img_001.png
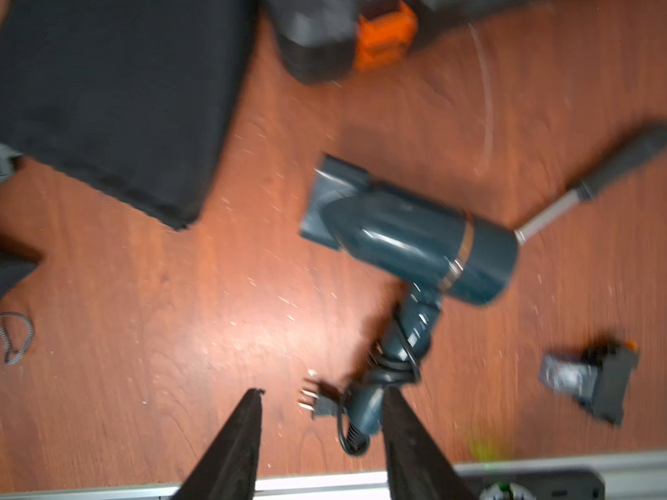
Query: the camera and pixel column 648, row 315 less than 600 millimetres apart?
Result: Yes
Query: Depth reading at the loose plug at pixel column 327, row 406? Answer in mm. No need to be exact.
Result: 282 millimetres
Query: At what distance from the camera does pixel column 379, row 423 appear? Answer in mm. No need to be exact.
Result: 255 millimetres
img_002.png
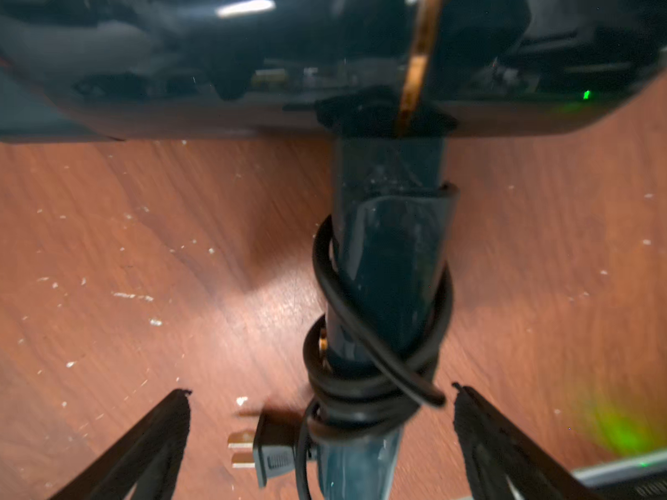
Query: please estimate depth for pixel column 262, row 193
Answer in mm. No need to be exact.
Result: 104 millimetres
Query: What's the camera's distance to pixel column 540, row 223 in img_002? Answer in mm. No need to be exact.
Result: 109 millimetres
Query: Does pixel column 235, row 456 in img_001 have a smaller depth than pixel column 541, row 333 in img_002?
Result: Yes
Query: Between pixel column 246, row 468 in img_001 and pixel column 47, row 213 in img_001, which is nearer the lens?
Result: Pixel column 246, row 468 in img_001
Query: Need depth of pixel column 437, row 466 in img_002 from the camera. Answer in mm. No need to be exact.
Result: 147 millimetres
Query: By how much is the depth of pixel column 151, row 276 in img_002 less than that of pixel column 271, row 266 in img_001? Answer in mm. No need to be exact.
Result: 152 millimetres
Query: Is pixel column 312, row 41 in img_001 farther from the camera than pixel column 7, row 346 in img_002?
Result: Yes
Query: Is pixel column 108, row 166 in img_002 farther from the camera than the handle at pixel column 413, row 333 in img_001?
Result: No
